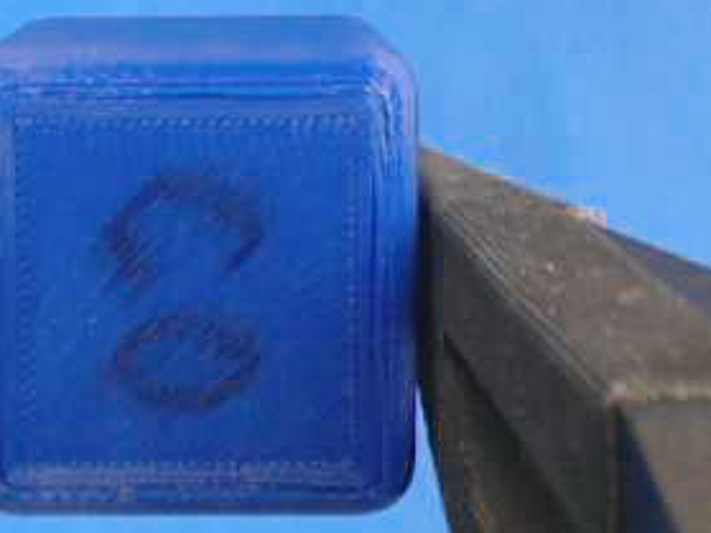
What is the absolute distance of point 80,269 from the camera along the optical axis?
130mm

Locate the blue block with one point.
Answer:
[187,263]

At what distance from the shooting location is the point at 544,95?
31.3 centimetres

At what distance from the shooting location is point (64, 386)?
5.16 inches

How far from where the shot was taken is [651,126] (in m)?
0.32

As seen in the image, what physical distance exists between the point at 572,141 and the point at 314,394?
0.624 ft

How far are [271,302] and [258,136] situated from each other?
0.01m

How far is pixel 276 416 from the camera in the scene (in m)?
0.13

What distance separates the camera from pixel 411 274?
0.13 meters

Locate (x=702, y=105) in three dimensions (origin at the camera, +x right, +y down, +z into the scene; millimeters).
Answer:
(66, -31, 317)

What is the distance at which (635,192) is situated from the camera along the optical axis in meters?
0.32

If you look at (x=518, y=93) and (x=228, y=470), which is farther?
(x=518, y=93)

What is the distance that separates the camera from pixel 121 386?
13.2cm

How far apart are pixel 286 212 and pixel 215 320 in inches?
0.41

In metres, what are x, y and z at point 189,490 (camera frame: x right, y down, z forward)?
(-0.014, 0.018, 0.134)

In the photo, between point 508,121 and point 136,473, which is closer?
point 136,473

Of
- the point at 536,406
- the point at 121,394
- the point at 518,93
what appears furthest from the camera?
the point at 518,93
